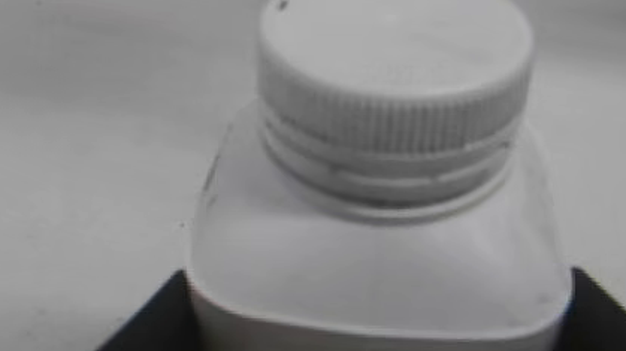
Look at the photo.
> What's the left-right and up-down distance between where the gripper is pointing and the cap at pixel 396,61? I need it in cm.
0.2 centimetres to the right and 4.7 centimetres up
